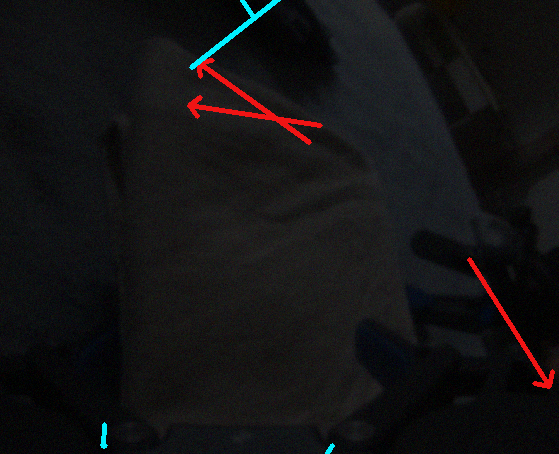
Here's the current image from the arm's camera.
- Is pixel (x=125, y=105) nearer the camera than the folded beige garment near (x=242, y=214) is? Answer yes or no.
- No.
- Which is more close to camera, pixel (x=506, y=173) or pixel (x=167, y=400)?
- Pixel (x=167, y=400) is closer to the camera.
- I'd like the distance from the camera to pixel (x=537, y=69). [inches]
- It's about 61.5 in away.
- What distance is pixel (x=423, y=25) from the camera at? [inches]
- It's 62.8 in away.
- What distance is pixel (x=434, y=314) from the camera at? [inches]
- Roughly 11.8 in.
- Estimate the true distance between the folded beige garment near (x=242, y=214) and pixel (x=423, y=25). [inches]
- I'd say 75.0 in.
